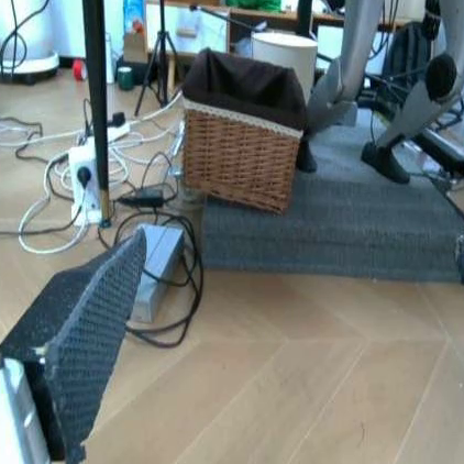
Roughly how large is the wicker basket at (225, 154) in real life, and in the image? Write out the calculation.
Real size ≈ 28.0 cm
Edge pixels: (187, 144), (292, 172)
Size in pixels = √((292 − 187)² + (172 − 144)²) = 109 px
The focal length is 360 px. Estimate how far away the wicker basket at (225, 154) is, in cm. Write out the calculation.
Depth = focal length × real size ÷ size in pixels = 360 × 28.0 ÷ 109 = 92.5 cm
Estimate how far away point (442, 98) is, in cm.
102.8
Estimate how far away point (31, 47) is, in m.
2.04
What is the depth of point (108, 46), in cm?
220.4
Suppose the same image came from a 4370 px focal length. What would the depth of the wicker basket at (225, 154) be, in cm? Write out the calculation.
Depth = focal length × real size ÷ size in pixels = 4370 × 28.0 ÷ 109 = 1122.6 cm
